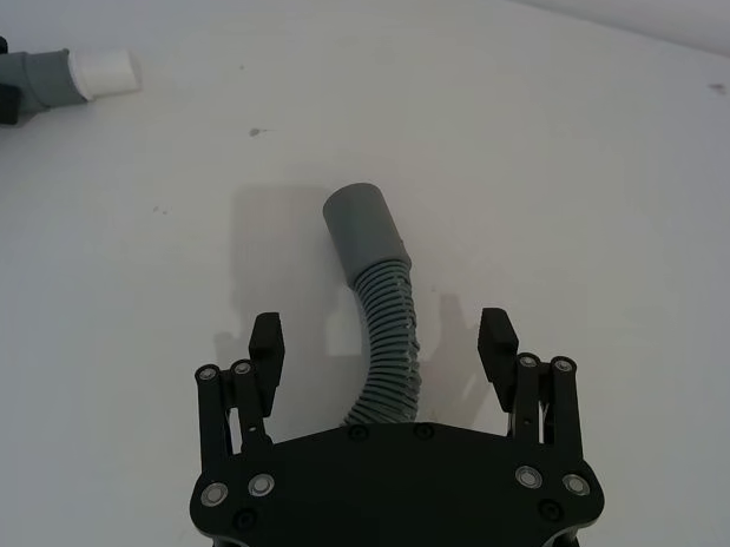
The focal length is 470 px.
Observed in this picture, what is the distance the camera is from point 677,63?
27.6cm

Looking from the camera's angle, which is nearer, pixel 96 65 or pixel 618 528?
pixel 618 528

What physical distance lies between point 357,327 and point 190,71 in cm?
17.0

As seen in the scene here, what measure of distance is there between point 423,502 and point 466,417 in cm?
9.0

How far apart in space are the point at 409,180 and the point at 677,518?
0.177 metres

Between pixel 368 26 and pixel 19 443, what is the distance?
0.268 m

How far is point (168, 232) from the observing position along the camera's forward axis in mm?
210

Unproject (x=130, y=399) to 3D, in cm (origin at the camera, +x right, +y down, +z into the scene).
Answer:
(-9.2, 4.9, 18.0)

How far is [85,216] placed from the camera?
211 mm

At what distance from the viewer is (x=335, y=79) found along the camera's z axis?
0.255 meters

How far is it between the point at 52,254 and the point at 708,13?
0.389 metres

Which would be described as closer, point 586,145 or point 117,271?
point 117,271

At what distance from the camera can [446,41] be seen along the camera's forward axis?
0.892 feet

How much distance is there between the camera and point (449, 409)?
184mm

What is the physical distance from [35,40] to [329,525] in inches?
11.52

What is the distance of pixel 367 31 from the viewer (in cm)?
27.1

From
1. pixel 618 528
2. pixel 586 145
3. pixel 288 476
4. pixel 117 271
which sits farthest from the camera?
pixel 586 145

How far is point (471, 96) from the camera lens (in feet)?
0.840

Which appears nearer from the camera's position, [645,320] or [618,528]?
[618,528]

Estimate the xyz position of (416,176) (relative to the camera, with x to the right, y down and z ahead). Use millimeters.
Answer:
(26, -49, 232)

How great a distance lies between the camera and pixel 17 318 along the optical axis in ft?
0.623

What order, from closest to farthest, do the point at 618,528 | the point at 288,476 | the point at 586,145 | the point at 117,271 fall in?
the point at 288,476 < the point at 618,528 < the point at 117,271 < the point at 586,145

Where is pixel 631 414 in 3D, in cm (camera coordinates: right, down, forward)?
(10.9, 5.8, 18.8)
